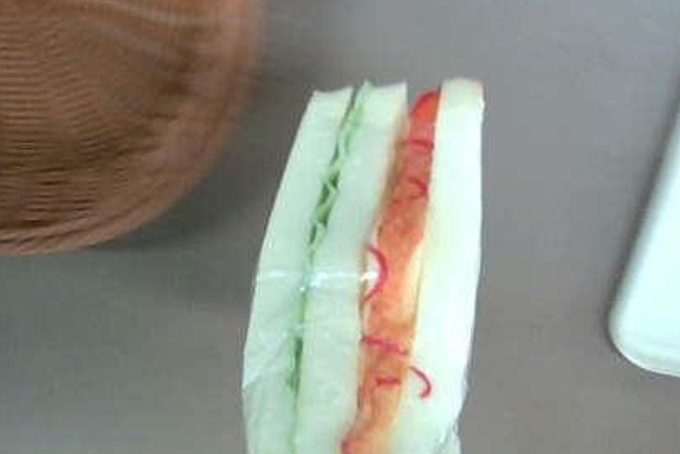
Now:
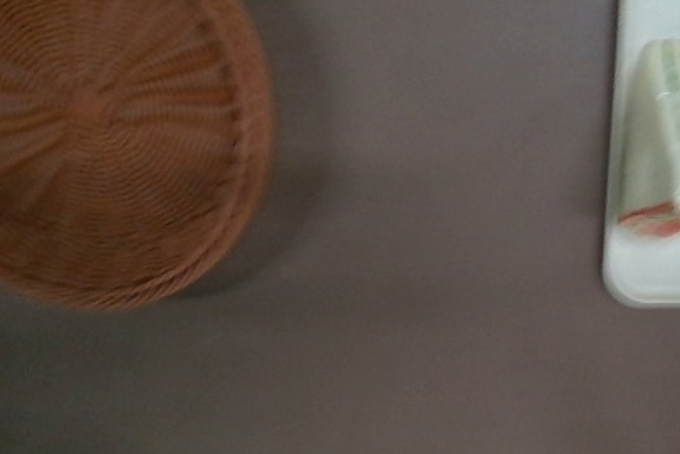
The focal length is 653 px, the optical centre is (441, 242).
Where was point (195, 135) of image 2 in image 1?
[140, 46]
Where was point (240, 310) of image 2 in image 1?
[160, 277]
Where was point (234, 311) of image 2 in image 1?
[151, 277]
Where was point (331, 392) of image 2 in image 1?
hidden
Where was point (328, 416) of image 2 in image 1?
hidden
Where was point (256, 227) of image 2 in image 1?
[199, 181]
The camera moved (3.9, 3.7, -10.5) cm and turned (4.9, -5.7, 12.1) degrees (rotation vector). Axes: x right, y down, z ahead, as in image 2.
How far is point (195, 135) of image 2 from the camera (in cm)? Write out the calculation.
Match in image 1: (140, 46)
Lens distortion: small
With the camera's turn undone = (140, 46) rotated by (-4.9, 5.7, -12.1) degrees = (193, 168)
Parallax in y = 168 - 135 = 33 px
Pixels from centre = 168 - 242 = -74 px
Depth = (focal length * move down - pixels from centre * move ahead) / parallax = (653 * 3.7 - (-74) * (-10.5)) / 33 = (2416.1 - 777) / 33 = 1639.1 / 33 = 49.7 cm
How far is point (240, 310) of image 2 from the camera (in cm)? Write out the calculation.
Match in image 1: (160, 277)
Lens distortion: small
With the camera's turn undone = (160, 277) rotated by (-4.9, 5.7, -12.1) degrees = (250, 381)
Parallax in y = 381 - 310 = 71 px
Pixels from centre = 381 - 242 = 139 px
Depth = (focal length * move down - pixels from centre * move ahead) / parallax = (653 * 3.7 - 139 * (-10.5)) / 71 = (2416.1 - (-1459.5)) / 71 = 3875.6 / 71 = 54.6 cm
